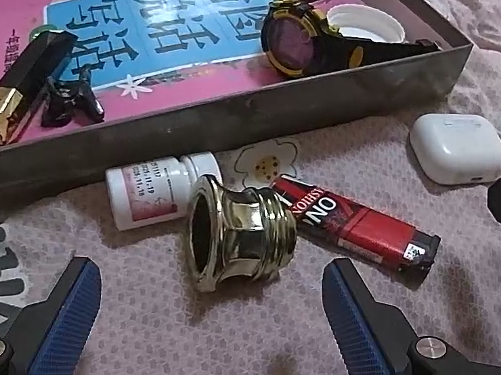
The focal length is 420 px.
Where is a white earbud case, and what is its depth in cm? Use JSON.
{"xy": [458, 144], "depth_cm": 19.3}
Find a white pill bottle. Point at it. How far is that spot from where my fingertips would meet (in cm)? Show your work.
Where the fingertips would meet: at (214, 264), depth ~ 13.1 cm
White pill bottle: at (155, 189), depth ~ 16.4 cm
Ahead = object depth - fingertip depth = 16.4 - 13.1 = 3.3 cm
Right of the fingertips ~ -2.3 cm
Down from the fingertips ~ -2.1 cm
Distance = sqrt(ahead**2 + right**2 + down**2) = sqrt(3.3**2 + (-2.3)**2 + (-2.1)**2) = 4.5 cm
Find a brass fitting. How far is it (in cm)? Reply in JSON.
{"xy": [238, 234], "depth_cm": 13.7}
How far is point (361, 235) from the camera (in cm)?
16.0
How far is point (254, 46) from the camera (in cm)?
24.3
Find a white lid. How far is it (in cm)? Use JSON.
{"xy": [363, 26], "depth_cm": 25.0}
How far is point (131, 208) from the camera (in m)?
0.161
